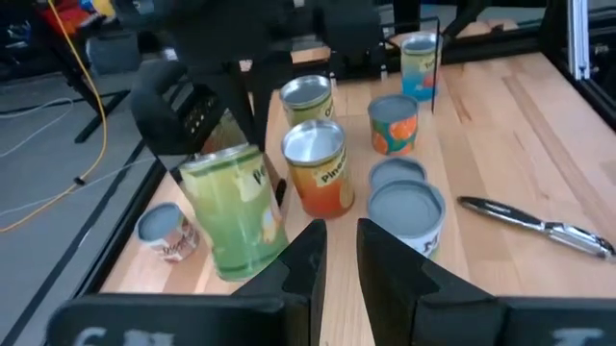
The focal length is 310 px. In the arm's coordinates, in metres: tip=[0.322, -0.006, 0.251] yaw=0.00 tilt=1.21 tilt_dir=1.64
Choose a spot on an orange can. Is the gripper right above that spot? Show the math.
Orange can: at (313, 142)
Where the gripper would land: below the image
Error right in the image ≈ -0.026 m
Error up in the image ≈ 0.198 m
Image right, in the arm's axes = (cos(yaw), sin(yaw)) = (cos(0.00), sin(0.00)) = (1.000, 0.000)
Image up, in the arm's axes = (-sin(yaw), cos(yaw)) = (0.000, 1.000)
Move = error right × image right + error up × image up = -0.026 × (1.000, 0.000) + 0.198 × (0.000, 1.000) = (-0.026, 0.198) m
Goal = tip + move = (0.322, -0.006) + (-0.026, 0.198) = (0.296, 0.192) m
Length of the move = √((-0.026)² + 0.198²) = 0.200 m
Lined up (within 0.02 m)? 0.200 ≥ 0.02, so no
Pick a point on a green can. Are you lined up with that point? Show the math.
Green can: at (227, 186)
Where the gripper would land: below the image
Error right in the image ≈ -0.084 m
Error up in the image ≈ 0.100 m
Image right, in the arm's axes = (cos(yaw), sin(yaw)) = (cos(0.00), sin(0.00)) = (1.000, 0.000)
Image up, in the arm's axes = (-sin(yaw), cos(yaw)) = (0.000, 1.000)
Move = error right × image right + error up × image up = -0.084 × (1.000, 0.000) + 0.100 × (0.000, 1.000) = (-0.084, 0.100) m
Goal = tip + move = (0.322, -0.006) + (-0.084, 0.100) = (0.238, 0.094) m
Length of the move = √((-0.084)² + 0.100²) = 0.131 m
Lined up (within 0.02 m)? 0.131 ≥ 0.02, so no
